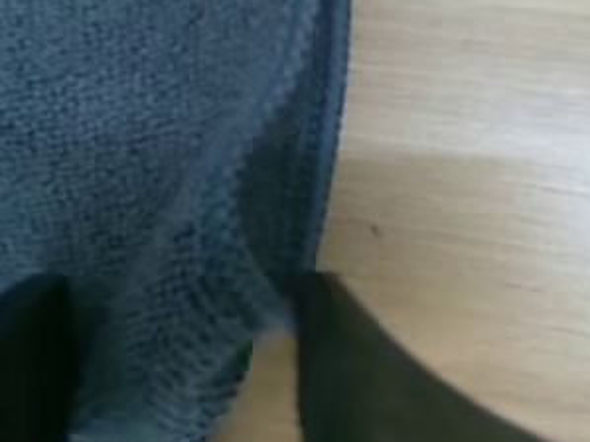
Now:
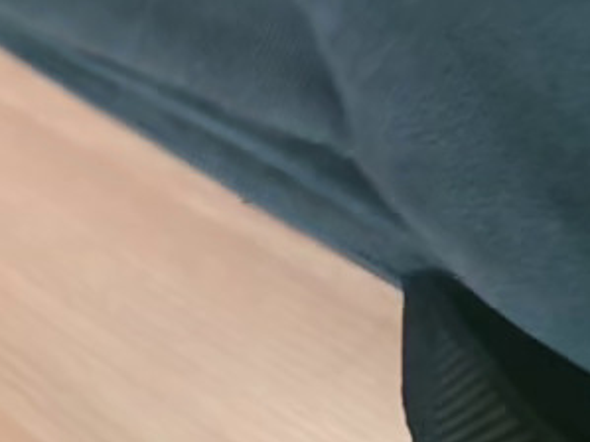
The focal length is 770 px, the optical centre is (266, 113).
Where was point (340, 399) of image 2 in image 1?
out of view
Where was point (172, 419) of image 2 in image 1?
out of view
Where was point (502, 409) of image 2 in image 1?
on the gripper
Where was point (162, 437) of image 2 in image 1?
out of view
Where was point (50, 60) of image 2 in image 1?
out of view
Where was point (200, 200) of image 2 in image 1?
out of view
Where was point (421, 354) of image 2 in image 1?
on the gripper
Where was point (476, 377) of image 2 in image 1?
on the gripper
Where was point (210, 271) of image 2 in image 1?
out of view
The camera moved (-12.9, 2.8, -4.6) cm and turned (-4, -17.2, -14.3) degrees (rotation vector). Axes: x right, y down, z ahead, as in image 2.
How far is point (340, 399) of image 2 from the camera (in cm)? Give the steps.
In image 1: out of view, so can't triangulate
Depth ≈ 22.3 cm
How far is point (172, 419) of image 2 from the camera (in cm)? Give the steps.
In image 1: out of view, so can't triangulate
Depth ≈ 24.4 cm
